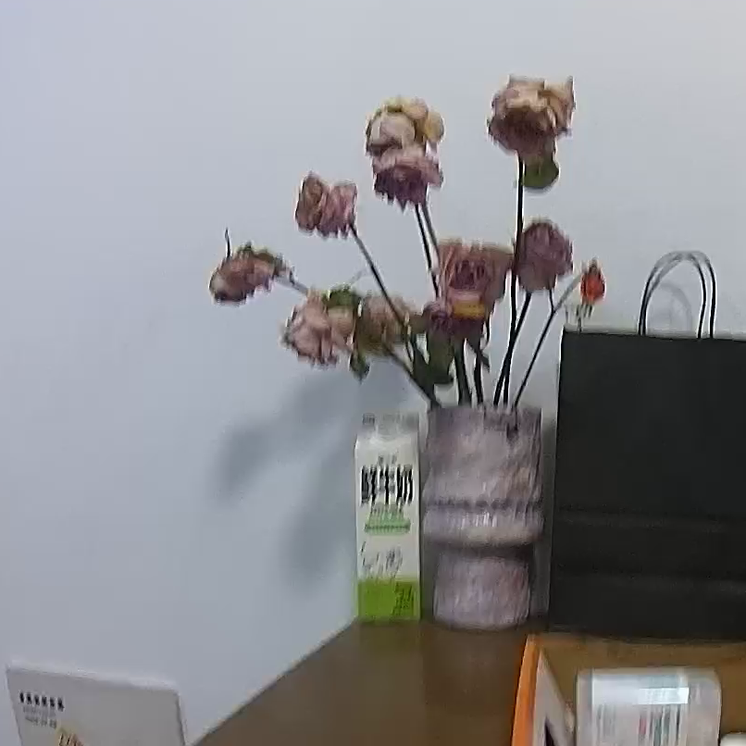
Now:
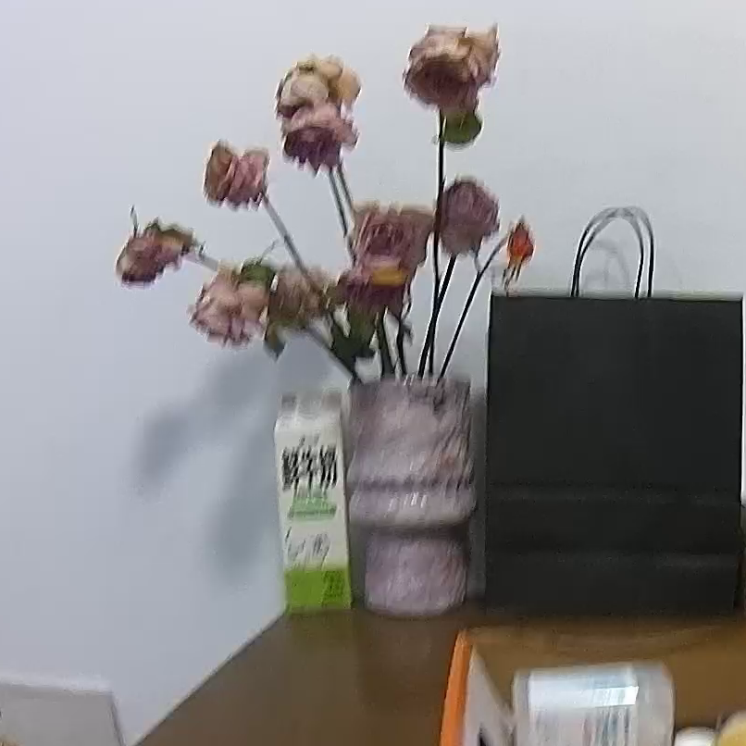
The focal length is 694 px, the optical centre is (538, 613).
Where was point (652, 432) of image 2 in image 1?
[710, 465]
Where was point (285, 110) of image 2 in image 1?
[375, 148]
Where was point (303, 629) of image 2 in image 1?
[372, 637]
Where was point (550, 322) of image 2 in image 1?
[617, 357]
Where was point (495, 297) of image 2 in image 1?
[567, 332]
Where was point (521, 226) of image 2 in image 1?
[593, 267]
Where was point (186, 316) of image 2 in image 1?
[278, 335]
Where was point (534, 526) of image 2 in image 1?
[597, 549]
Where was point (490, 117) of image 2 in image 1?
[565, 165]
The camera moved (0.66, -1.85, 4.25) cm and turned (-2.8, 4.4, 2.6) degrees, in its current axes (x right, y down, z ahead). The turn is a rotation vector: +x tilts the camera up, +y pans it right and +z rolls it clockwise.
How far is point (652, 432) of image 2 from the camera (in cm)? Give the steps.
Match in image 1: (710, 465)
Lens distortion: too large to triangulate
Depth by eye ≈ 65.7 cm
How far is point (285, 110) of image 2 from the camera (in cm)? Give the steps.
Match in image 1: (375, 148)
Lens distortion: too large to triangulate
Depth by eye ≈ 46.0 cm
